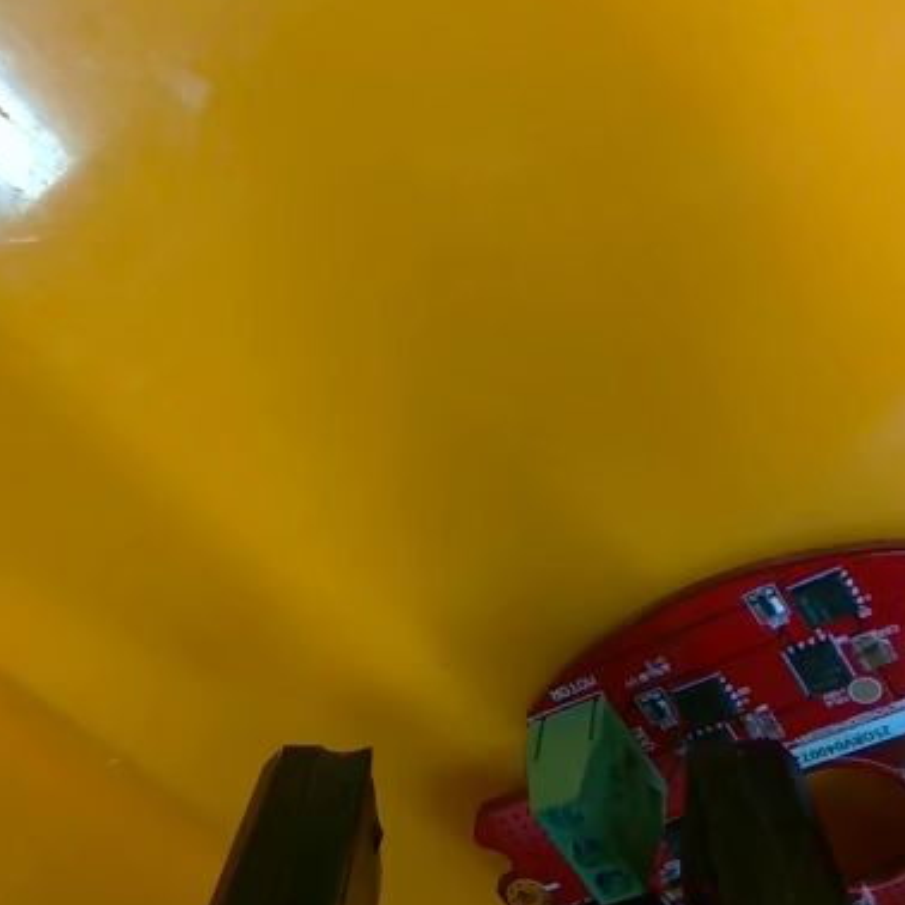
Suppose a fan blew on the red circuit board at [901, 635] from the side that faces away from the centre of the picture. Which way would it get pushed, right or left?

Left

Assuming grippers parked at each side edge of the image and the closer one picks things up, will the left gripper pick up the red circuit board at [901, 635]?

No

